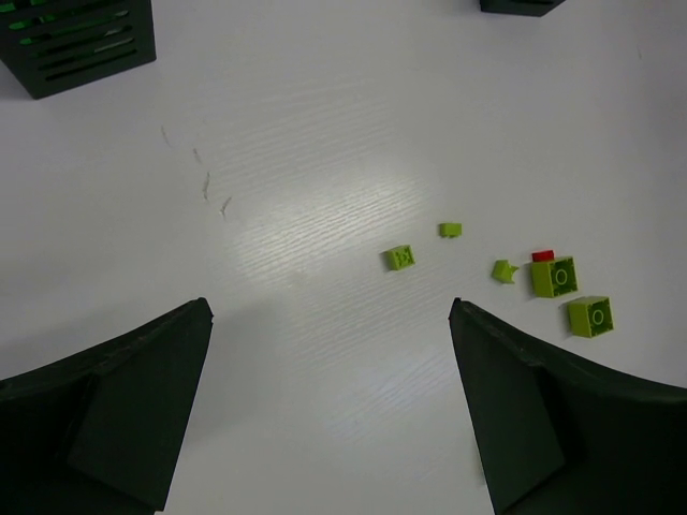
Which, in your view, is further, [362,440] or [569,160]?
[569,160]

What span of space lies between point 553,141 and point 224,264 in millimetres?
321

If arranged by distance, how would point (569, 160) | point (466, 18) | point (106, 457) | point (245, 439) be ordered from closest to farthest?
point (106, 457) → point (245, 439) → point (466, 18) → point (569, 160)

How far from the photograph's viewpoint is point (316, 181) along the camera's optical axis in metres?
0.306

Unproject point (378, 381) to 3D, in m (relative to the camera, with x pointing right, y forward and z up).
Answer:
(0.023, 0.320, -0.094)

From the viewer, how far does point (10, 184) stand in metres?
0.237

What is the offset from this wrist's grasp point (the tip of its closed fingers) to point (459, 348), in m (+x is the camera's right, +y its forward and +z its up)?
(0.044, -0.009, -0.012)

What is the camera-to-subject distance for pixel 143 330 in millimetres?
113

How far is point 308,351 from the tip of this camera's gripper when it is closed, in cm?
16.0

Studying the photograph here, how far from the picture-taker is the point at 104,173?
25.5cm

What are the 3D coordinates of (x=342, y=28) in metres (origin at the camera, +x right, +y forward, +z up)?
(-0.004, 0.318, 0.175)

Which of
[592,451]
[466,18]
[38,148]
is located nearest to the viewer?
[592,451]

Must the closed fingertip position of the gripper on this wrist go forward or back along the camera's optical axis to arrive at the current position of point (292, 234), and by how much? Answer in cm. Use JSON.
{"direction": "forward", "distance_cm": 15.0}

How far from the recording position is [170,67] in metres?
0.271

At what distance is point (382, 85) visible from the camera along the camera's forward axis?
329 mm

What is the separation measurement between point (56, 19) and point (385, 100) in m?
0.215

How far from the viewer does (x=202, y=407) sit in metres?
0.272

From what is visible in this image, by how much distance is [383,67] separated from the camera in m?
0.330

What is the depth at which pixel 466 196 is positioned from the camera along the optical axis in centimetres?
35.6

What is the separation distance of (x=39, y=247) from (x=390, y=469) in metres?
0.282

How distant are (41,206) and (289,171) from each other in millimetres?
152

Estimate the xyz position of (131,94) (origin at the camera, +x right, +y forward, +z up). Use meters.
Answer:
(-0.136, 0.262, 0.103)

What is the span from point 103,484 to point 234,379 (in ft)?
0.653

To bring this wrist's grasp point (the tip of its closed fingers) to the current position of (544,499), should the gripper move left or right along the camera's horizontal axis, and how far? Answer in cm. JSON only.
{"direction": "right", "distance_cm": 4.5}

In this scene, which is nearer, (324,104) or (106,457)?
(106,457)

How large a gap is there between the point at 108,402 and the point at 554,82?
44.5cm

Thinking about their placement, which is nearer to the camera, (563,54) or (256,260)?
(256,260)
